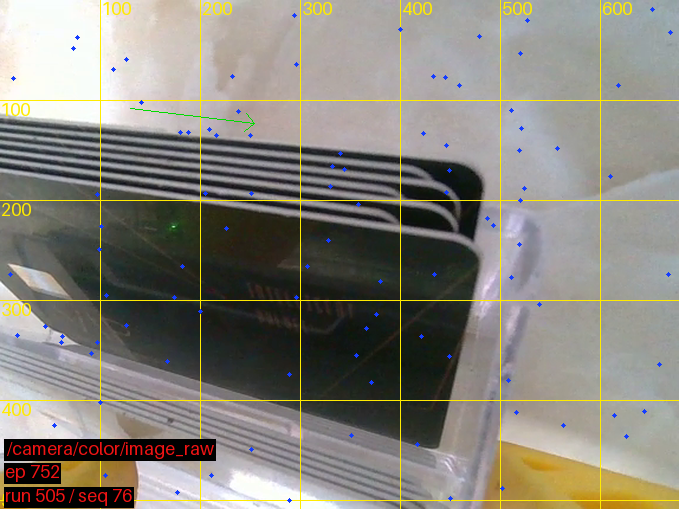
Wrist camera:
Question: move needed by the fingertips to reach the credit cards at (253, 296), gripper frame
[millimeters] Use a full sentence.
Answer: For the tool tip to get to the credit cards at (253, 296), move it 7 mm left, 45 mm up and 15 mm back.

